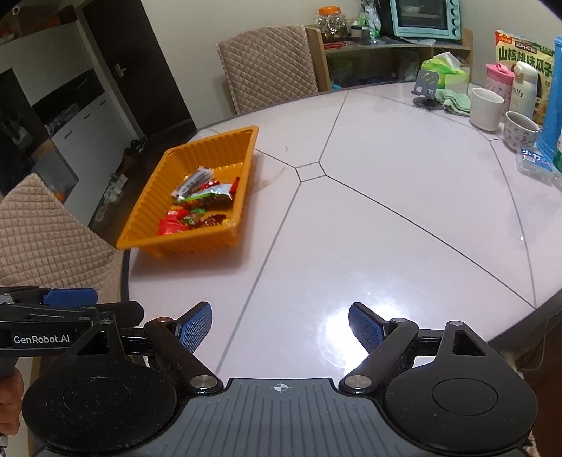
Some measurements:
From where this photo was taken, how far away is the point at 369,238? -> 34.0 centimeters
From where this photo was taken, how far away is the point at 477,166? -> 37.3 centimeters
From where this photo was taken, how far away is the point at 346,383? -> 5.7 centimeters
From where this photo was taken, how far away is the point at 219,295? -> 34.1 centimeters
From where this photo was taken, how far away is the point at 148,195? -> 43.2 centimeters
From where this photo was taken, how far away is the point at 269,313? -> 30.9 centimeters
